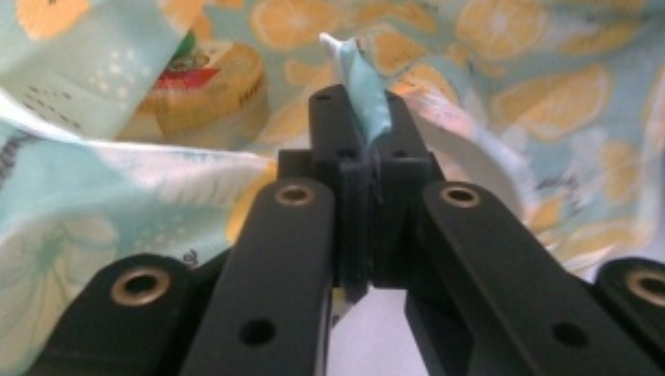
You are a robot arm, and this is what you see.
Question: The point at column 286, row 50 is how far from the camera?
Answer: ~228 mm

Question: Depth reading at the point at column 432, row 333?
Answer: ~77 mm

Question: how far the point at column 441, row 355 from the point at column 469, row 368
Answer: ~12 mm

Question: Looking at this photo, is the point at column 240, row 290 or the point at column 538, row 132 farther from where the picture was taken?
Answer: The point at column 538, row 132

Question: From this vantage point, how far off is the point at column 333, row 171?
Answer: ~76 mm

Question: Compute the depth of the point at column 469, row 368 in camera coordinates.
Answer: ~61 mm

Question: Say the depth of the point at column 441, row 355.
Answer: ~73 mm

